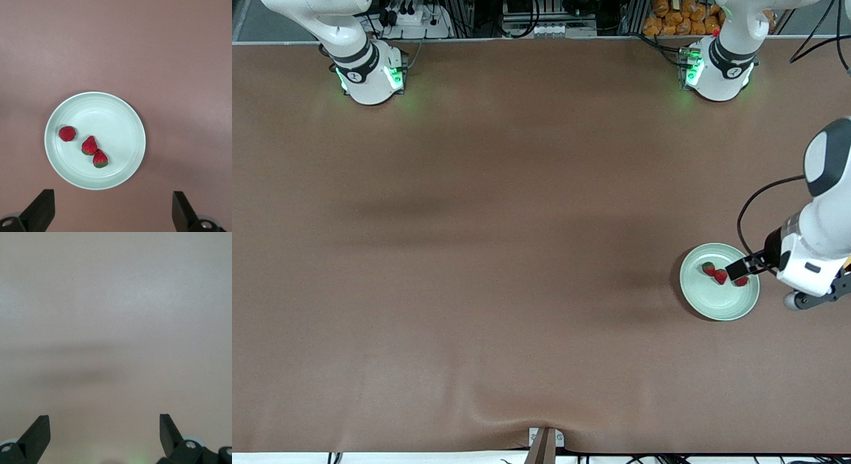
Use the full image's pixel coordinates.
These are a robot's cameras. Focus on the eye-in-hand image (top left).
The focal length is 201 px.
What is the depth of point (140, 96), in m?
0.407
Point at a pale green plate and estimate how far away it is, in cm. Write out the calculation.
Position in the image: (115, 111)
Edges: (44, 140), (145, 140)
Span in the image = 145 − 44 = 101 px
Physical span ≈ 19.9 cm
Depth = focal length × physical span ÷ span in the image = 201 × 19.9 ÷ 101 = 39.6 cm
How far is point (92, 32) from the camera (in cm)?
38.3
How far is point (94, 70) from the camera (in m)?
0.396
